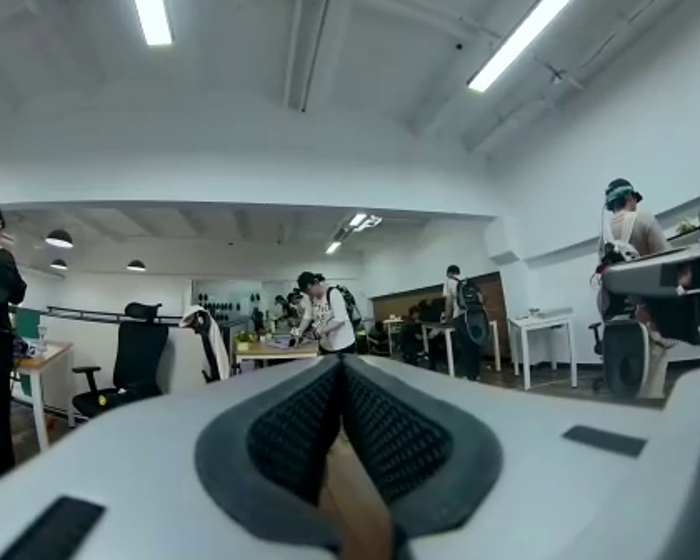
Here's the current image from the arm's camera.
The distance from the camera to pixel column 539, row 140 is 8.1 feet.
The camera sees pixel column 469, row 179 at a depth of 10.2 feet.
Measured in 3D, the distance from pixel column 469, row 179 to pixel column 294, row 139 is 7.9 feet.
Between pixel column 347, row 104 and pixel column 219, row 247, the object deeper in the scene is pixel column 219, row 247.
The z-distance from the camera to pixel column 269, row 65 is 6.5 feet.
